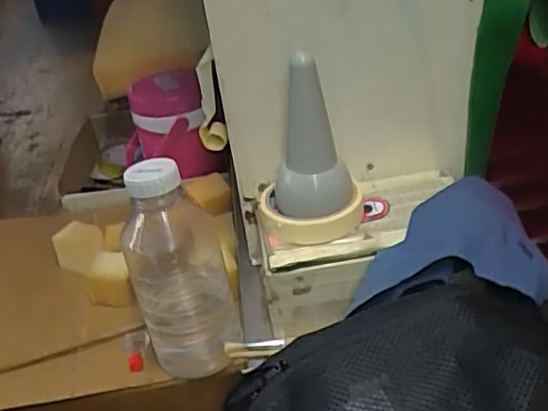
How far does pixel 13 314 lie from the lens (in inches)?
33.87

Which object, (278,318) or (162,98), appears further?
(162,98)

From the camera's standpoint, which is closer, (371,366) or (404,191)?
(371,366)

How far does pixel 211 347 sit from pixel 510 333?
0.326 meters

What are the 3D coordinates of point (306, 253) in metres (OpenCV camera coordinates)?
(0.027, 0.040, 0.526)

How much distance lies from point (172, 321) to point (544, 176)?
0.518 metres

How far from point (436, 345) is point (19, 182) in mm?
2594

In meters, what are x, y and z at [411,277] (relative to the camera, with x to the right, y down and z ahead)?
(0.103, 0.054, 0.465)

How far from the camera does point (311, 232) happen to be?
523mm

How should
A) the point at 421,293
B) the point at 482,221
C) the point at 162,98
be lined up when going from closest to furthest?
1. the point at 421,293
2. the point at 482,221
3. the point at 162,98

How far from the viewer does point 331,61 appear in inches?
21.61

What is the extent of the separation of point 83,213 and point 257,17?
1.552 feet

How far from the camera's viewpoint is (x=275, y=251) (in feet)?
1.742

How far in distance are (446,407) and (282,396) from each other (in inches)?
4.31

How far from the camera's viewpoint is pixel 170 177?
554 mm

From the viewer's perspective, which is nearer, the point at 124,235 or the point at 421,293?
the point at 421,293

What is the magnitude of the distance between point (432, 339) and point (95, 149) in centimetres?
84.4

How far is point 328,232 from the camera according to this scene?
522 mm

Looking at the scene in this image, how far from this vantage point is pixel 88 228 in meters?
0.813

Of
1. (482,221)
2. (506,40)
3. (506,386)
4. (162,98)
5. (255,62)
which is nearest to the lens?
(506,386)

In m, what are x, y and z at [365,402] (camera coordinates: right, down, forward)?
(0.060, 0.129, 0.407)

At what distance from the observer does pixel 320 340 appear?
1.476 feet

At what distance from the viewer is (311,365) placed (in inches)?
16.98
